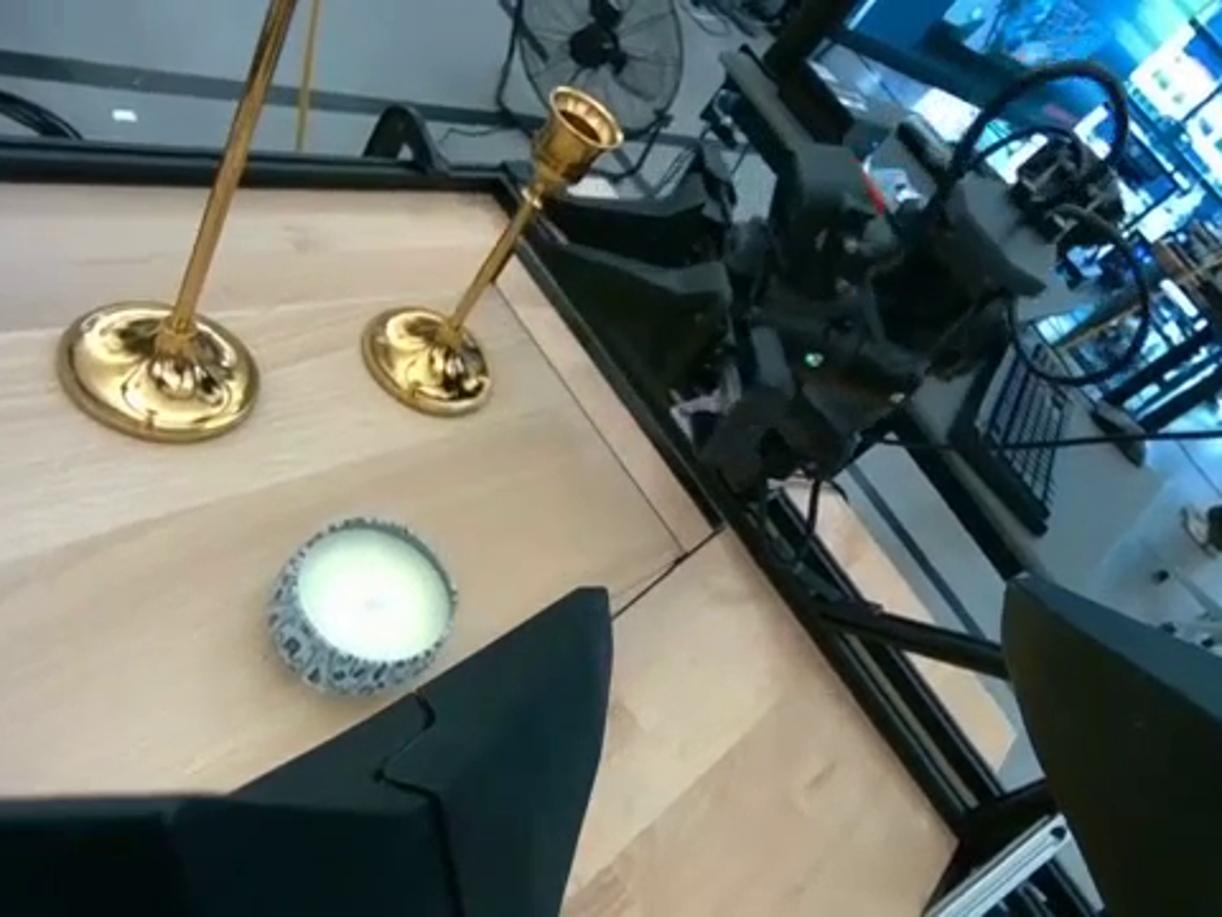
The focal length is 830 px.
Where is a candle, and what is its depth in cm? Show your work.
Pixel: (360, 615)
Edge pixels: (299, 673), (425, 547)
Apparent span = sqrt((425 - 299)^2 + (673 - 547)^2) = 178 px
Actual span ≈ 6.2 cm
Depth = focal length * actual span / apparent span = 830 * 6.2 / 178 = 28.9 cm
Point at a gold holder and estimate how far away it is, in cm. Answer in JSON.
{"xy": [418, 345], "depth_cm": 40.9}
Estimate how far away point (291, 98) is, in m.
2.097
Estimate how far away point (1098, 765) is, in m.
0.085
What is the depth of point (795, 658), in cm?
70.1
